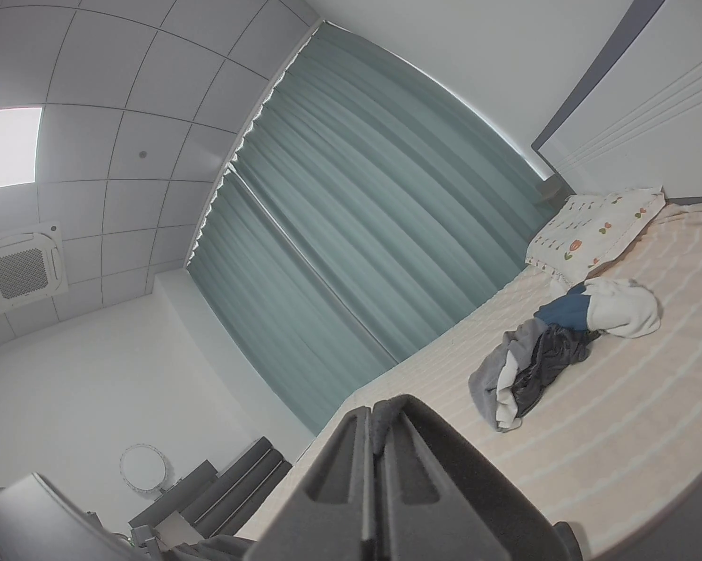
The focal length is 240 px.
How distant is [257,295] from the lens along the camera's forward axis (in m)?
2.540

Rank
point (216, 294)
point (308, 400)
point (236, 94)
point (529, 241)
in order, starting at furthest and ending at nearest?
point (216, 294) → point (308, 400) → point (236, 94) → point (529, 241)

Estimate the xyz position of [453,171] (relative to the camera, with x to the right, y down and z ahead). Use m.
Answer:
(0.680, -0.738, 1.484)

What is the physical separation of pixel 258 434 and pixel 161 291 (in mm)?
2153

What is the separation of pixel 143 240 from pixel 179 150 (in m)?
1.105

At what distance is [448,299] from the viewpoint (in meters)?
1.687

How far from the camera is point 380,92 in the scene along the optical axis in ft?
5.061

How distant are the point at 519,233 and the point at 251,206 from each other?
233.2cm

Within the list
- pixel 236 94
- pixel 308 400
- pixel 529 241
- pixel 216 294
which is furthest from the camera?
pixel 216 294

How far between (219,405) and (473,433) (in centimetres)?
299.0

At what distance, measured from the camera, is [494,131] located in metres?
1.292

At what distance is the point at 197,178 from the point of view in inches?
86.72

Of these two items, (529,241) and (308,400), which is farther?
(308,400)

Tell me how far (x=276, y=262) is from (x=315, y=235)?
0.539m

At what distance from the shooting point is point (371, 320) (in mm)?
2006

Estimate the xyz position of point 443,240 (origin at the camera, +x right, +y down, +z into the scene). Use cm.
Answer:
(64.1, -28.1, 161.6)

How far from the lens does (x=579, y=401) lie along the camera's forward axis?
318 millimetres

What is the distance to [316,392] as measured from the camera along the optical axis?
2.497 metres

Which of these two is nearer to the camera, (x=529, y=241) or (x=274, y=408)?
(x=529, y=241)

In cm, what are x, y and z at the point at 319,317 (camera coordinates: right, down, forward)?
(-29.4, 34.0, 223.6)

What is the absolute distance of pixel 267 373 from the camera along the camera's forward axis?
2.790 metres

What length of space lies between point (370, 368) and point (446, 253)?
1198 mm
